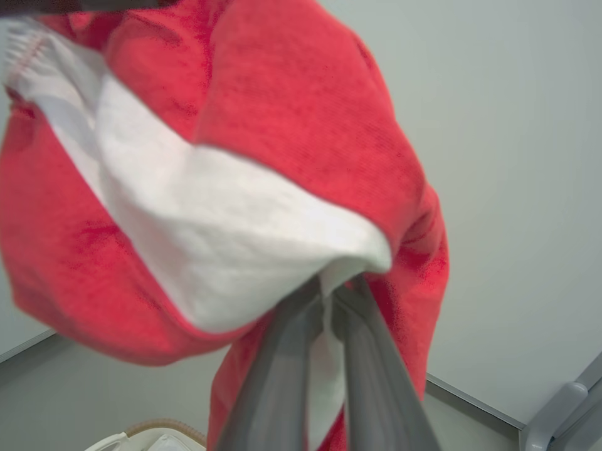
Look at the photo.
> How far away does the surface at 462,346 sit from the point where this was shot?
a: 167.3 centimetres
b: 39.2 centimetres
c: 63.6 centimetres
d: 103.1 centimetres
c
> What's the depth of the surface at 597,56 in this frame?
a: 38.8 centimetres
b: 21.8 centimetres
a
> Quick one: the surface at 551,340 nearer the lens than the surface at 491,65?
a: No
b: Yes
a
